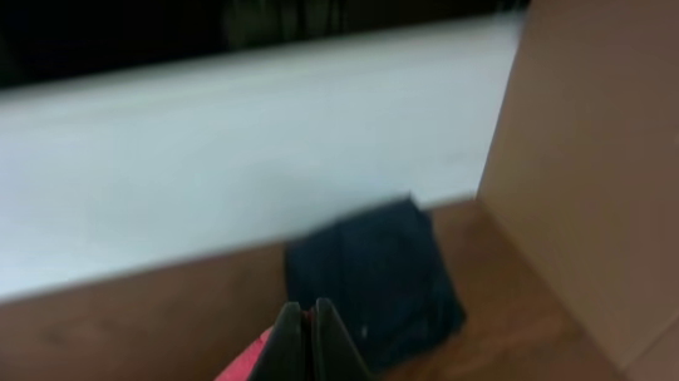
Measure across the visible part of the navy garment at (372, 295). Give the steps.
Physical span ≈ 25.1 cm
Endpoints: (345, 220), (397, 362)
Span in pixels = √((397 - 345)² + (362 - 220)²) = 151 px
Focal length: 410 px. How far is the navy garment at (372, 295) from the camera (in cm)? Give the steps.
Depth = focal length · physical span / span in pixels = 410 · 25.1 / 151 = 68.2 cm
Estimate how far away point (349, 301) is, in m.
0.622
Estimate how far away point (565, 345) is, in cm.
65.3
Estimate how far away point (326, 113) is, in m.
0.675
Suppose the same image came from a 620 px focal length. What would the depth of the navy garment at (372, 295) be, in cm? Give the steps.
Depth = focal length · physical span / span in pixels = 620 · 25.1 / 151 = 103.1 cm
